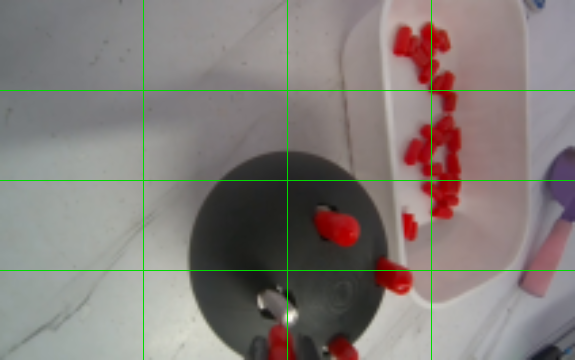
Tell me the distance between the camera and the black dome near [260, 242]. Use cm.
12.2
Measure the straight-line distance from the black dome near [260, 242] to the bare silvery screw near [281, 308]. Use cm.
2.7
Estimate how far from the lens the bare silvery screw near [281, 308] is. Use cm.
10.8
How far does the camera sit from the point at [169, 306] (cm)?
20.5
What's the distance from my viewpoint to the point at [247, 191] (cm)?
13.4
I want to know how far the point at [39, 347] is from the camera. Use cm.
17.5
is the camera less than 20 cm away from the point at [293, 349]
Yes.
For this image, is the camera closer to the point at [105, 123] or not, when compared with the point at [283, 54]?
Yes.
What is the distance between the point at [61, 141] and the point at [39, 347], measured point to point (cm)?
12.6
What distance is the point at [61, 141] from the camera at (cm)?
17.6
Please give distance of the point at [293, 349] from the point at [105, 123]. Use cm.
17.7
